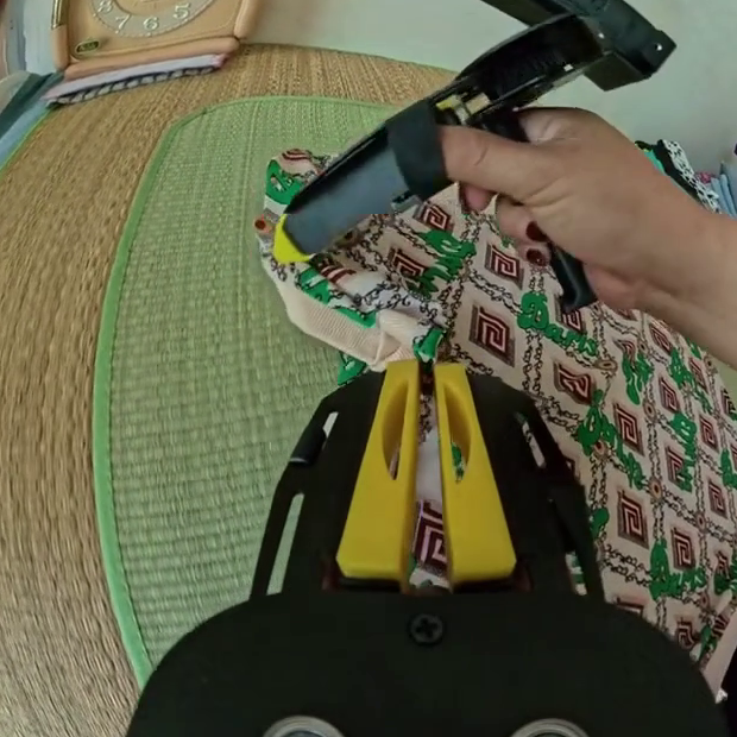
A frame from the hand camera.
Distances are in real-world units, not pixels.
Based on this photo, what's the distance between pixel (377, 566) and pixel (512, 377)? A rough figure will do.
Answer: 24 cm
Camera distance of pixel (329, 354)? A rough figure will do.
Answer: 23 cm
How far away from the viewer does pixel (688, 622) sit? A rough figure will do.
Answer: 17 cm
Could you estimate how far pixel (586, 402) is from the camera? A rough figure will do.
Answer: 27 cm
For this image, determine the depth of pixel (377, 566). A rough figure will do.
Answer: 6 cm
